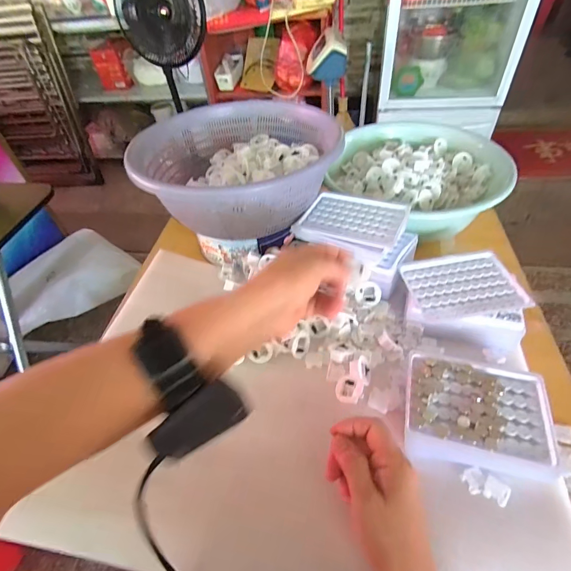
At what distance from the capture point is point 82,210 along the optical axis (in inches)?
77.07

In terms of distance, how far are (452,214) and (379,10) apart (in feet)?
6.660

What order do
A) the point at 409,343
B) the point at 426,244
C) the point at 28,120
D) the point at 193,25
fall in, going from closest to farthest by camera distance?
the point at 409,343
the point at 426,244
the point at 193,25
the point at 28,120

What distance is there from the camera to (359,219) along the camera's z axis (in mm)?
461

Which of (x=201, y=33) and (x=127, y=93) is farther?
(x=127, y=93)

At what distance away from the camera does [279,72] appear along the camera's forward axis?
1.740 meters

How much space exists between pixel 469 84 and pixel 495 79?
0.370 feet

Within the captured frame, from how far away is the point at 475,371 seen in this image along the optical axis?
0.359 metres

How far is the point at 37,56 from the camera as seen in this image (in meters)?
1.723

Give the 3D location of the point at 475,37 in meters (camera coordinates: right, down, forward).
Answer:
(0.903, -1.183, 1.649)

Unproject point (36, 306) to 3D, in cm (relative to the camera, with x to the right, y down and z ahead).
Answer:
(-90.1, 7.6, 125.1)

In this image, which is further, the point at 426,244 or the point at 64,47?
the point at 64,47

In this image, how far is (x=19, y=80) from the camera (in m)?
1.893

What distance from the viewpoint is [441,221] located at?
1.704 ft

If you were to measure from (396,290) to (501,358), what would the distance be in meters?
0.146

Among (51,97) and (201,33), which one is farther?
(51,97)

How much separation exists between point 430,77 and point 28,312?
6.795 ft

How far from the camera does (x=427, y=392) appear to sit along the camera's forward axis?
349 millimetres

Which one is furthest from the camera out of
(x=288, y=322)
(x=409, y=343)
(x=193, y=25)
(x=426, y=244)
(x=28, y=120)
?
(x=28, y=120)

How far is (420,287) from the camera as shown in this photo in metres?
0.434

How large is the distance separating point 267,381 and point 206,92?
1939mm

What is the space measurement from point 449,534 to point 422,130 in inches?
24.81

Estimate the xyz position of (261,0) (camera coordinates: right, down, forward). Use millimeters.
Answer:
(-109, -1295, 1572)
